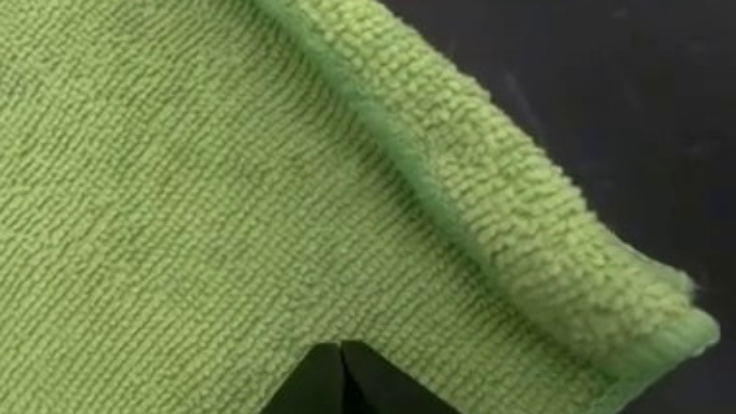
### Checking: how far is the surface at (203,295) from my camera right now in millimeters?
It's roughly 114 mm from the lens.

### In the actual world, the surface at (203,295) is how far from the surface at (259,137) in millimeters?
The distance is about 32 mm.

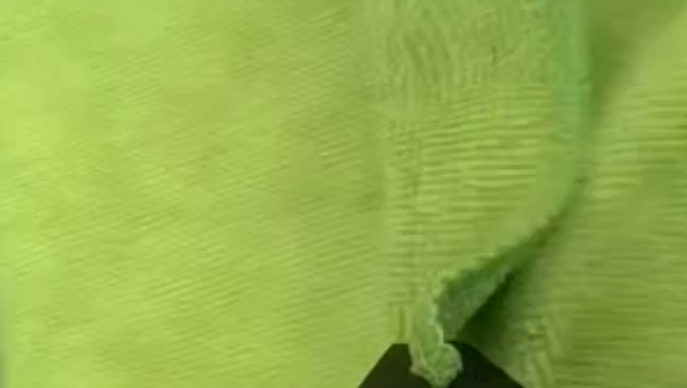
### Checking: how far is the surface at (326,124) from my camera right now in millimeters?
It's roughly 155 mm from the lens.

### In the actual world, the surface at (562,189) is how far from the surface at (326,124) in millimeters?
The distance is about 54 mm.

